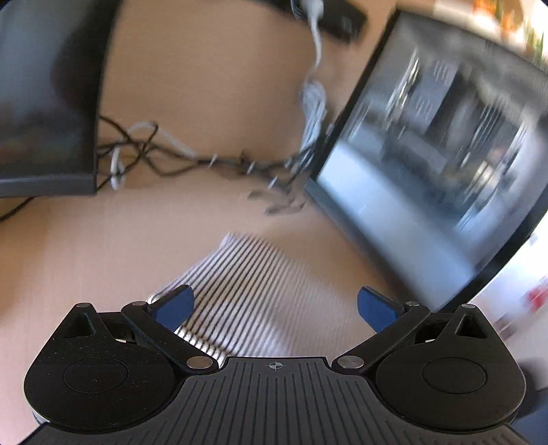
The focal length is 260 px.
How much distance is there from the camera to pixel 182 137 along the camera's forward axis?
1.185ft

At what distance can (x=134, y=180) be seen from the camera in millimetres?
321

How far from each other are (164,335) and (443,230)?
0.33m

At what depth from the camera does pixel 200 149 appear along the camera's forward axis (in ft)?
1.28

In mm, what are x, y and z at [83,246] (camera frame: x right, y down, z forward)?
(-203, 17, 216)

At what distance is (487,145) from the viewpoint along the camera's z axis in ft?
0.73

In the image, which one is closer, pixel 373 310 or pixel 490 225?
pixel 373 310

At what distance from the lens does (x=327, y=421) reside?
41 mm

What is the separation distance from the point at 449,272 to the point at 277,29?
1.369 ft

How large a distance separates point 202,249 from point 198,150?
7.45 inches

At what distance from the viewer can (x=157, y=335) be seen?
2.79 inches

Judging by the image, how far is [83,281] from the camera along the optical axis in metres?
0.19

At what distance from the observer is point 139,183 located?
12.62 inches

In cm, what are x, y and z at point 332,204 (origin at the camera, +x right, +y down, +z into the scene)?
(9.8, -4.4, 42.4)

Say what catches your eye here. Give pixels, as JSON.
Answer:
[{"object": "garment", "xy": [246, 280]}]

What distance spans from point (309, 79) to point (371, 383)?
1.478 ft

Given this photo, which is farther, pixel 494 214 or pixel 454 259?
pixel 454 259

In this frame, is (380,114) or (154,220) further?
(380,114)
